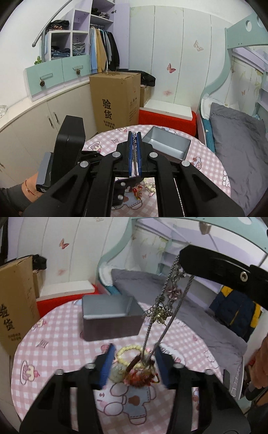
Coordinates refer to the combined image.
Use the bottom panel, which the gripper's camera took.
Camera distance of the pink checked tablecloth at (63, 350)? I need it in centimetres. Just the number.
18.5
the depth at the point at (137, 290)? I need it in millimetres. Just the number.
1022
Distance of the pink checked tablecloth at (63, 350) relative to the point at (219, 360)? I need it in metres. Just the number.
0.875
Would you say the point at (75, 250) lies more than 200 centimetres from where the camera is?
no
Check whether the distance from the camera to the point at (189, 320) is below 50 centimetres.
no
